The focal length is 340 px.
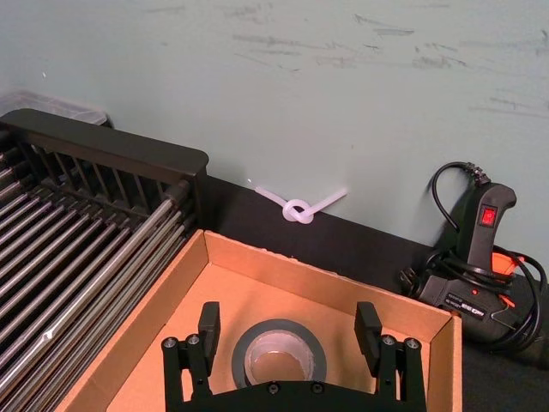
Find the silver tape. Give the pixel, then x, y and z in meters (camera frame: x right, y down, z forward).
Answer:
(276, 350), at (0.000, 0.101, 0.244)

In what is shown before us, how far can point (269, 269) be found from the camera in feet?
0.906

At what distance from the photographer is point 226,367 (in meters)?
0.239

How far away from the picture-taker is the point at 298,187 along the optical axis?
1.140 ft

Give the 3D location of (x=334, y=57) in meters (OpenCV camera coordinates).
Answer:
(0.043, -0.113, 0.248)

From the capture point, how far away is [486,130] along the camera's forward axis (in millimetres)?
233

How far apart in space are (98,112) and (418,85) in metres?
0.361

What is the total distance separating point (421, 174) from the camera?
276mm

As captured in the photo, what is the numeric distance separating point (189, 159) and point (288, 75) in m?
0.105

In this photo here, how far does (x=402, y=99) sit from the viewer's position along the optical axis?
246 millimetres

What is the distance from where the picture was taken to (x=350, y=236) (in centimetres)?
33.0

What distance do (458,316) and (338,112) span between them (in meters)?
0.174

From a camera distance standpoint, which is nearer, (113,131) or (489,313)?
(489,313)

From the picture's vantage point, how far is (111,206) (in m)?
0.326

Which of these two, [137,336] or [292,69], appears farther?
[292,69]

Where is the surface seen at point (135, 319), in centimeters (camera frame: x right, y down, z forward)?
(-9.4, 7.3, 22.4)

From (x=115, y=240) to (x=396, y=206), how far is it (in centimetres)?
26.0

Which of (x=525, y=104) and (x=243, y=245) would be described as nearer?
(x=525, y=104)
